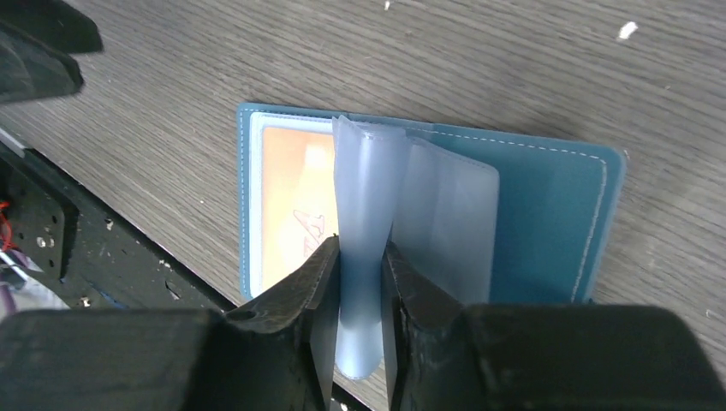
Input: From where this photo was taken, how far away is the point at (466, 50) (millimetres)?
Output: 133
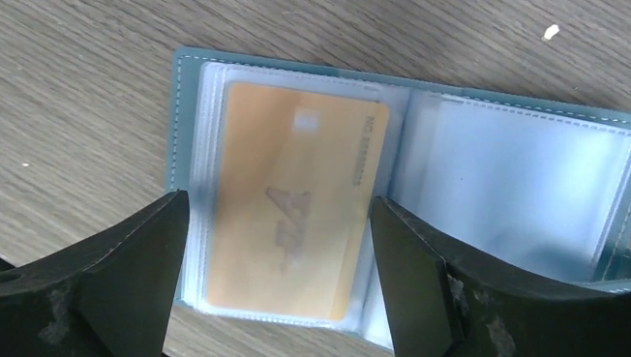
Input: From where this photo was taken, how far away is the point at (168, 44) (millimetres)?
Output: 147
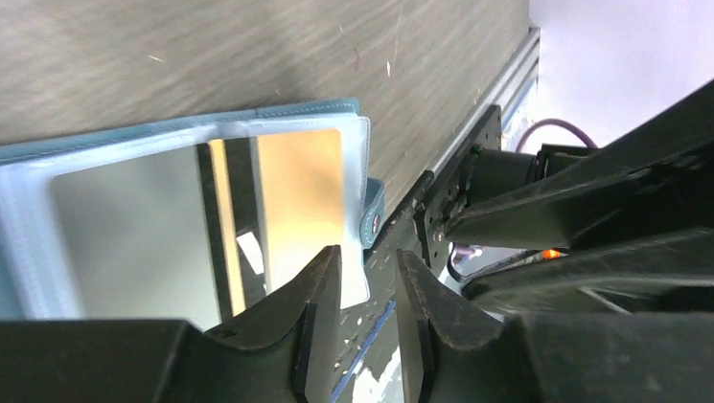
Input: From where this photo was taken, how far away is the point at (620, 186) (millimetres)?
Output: 138
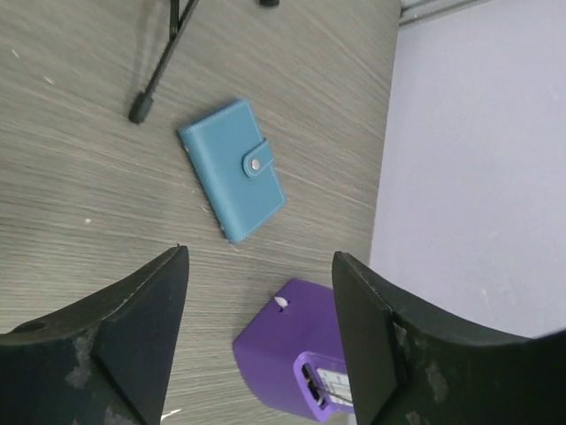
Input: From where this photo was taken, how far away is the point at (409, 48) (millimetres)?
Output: 595
